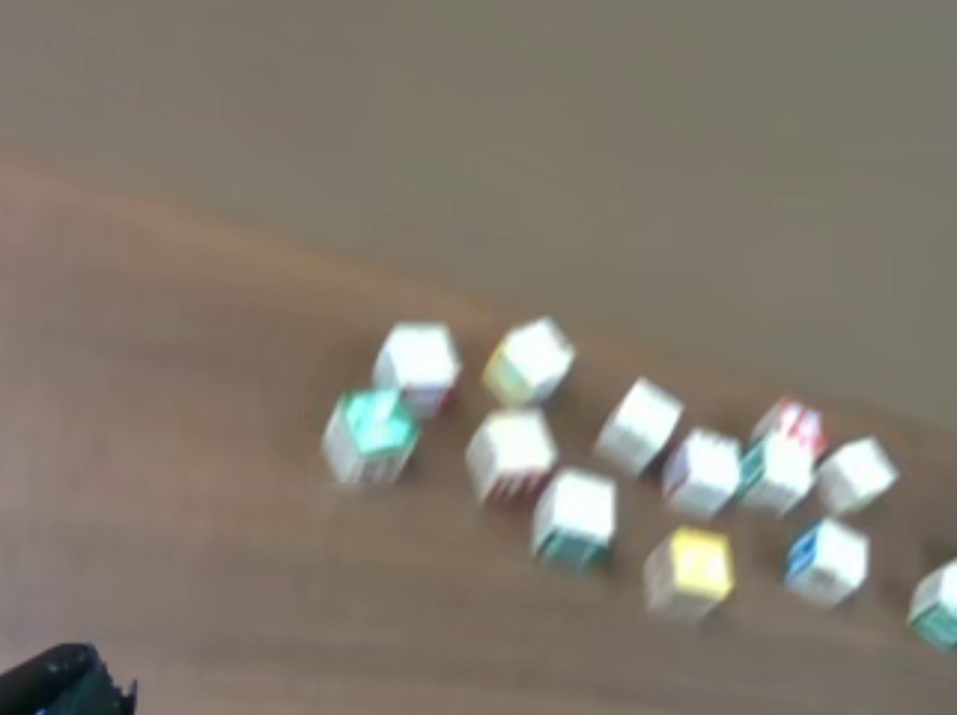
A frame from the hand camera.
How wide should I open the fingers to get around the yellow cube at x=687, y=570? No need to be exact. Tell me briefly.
Looks like 4 centimeters.
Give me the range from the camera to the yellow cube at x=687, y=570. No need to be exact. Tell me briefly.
Maybe 47 centimeters.
